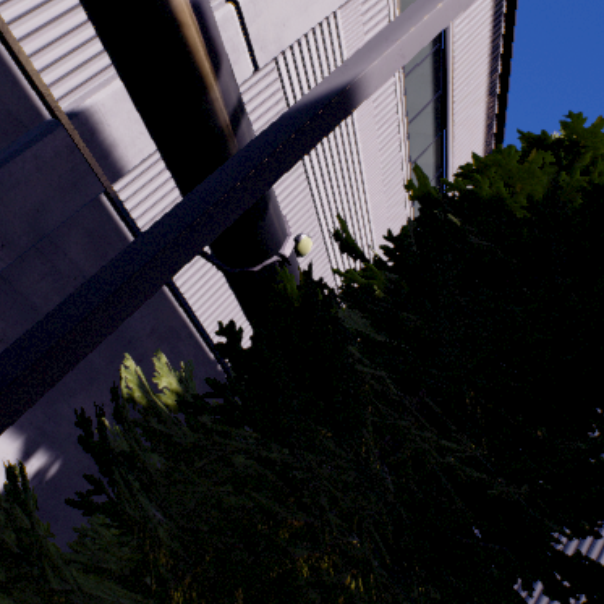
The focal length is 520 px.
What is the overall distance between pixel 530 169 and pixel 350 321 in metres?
2.10

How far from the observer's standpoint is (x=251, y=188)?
8.09 feet

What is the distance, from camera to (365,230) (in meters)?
11.2

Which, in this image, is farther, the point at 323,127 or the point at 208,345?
the point at 208,345

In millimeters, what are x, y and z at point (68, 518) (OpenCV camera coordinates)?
(-3625, 3287, 8423)

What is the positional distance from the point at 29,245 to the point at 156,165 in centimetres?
180

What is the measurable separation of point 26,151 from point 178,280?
10.3 ft

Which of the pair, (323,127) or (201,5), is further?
(201,5)

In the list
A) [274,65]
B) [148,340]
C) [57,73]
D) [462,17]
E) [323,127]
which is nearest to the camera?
[323,127]

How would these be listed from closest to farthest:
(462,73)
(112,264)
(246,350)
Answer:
(112,264) < (246,350) < (462,73)

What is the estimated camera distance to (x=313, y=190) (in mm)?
9102

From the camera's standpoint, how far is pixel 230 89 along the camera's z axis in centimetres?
472

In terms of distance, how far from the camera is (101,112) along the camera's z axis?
206 inches

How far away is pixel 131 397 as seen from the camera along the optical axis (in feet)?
12.8

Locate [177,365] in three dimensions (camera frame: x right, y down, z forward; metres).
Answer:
(-2.04, 0.97, 8.60)

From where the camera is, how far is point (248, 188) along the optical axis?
245 cm

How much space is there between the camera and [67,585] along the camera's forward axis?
3139 mm

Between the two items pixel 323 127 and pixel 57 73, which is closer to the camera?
pixel 323 127

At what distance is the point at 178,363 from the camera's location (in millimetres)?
8611

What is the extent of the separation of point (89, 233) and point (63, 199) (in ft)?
2.46

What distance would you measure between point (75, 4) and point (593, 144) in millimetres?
5266

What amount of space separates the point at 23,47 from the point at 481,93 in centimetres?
1095

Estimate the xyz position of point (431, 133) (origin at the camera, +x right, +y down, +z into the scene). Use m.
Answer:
(3.00, -3.96, 11.71)
